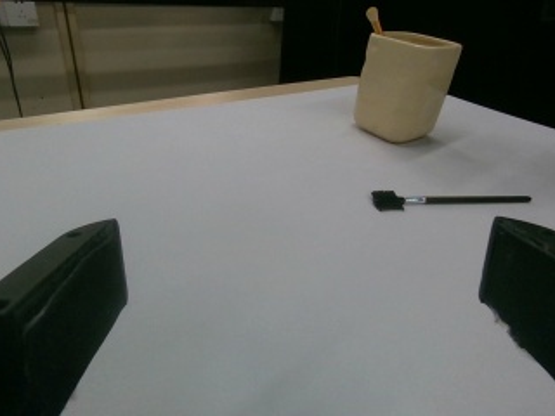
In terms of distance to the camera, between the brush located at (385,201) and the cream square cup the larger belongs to the cream square cup.
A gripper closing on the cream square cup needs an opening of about 10 cm.
